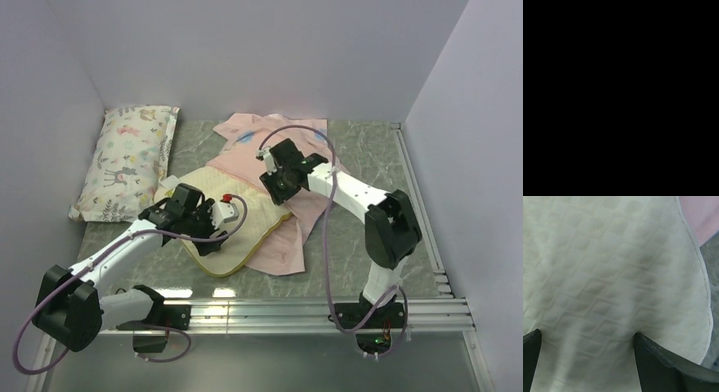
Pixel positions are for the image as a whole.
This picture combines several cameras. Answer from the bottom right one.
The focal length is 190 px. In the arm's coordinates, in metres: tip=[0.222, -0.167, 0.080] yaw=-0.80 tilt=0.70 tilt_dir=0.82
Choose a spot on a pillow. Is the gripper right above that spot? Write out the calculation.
Pillow: pixel (586, 269)
Going straight down, the gripper lands at: (587, 336)
Offset right in the image ≈ -0.001 m
Offset up in the image ≈ 0.052 m
Image right, in the arm's axes = (cos(yaw), sin(yaw)) = (cos(-0.80), sin(-0.80)) = (0.697, -0.717)
Image up, in the arm's axes = (-sin(yaw), cos(yaw)) = (0.717, 0.697)
Move = offset right · image right + offset up · image up = -0.001 · (0.697, -0.717) + 0.052 · (0.717, 0.697) = (0.037, 0.037) m
New position = tip + move = (0.222, -0.167) + (0.037, 0.037) = (0.259, -0.130) m
Length of the move = √(0.037² + 0.037²) = 0.052 m
Lined up (within 0.02 m)? 0.052 ≥ 0.02, so no
